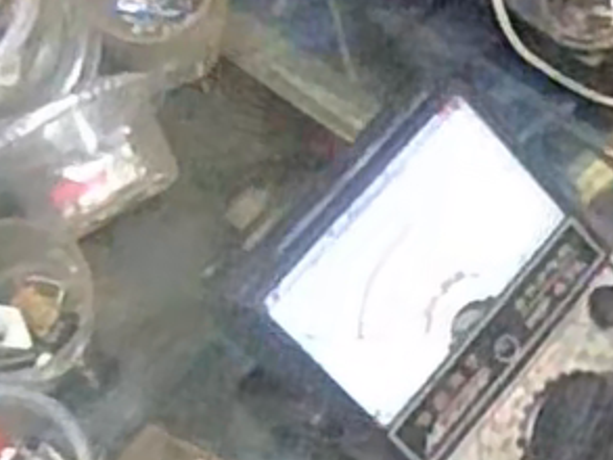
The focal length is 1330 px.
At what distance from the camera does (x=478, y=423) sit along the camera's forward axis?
1.487ft

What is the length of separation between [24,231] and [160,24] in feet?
0.35

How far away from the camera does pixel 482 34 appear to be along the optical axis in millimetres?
699

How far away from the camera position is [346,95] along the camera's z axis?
627 millimetres

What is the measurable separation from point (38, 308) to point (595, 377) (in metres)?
0.23

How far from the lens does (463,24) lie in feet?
2.30

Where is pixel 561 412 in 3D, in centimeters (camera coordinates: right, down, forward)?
(9.1, 6.5, 46.5)

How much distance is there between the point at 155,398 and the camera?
61.3 cm

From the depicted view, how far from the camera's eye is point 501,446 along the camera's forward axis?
45.6 cm

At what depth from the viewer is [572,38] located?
25.79 inches

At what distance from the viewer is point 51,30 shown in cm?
57.4

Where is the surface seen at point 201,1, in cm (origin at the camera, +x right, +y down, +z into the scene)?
(-4.5, -10.0, 59.6)

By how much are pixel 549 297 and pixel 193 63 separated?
234mm

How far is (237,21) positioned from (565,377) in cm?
25.7

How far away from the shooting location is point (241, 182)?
676mm

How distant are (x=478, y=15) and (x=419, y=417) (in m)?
0.33

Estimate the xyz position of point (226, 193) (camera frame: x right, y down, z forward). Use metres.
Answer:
(-0.039, -0.018, 0.665)
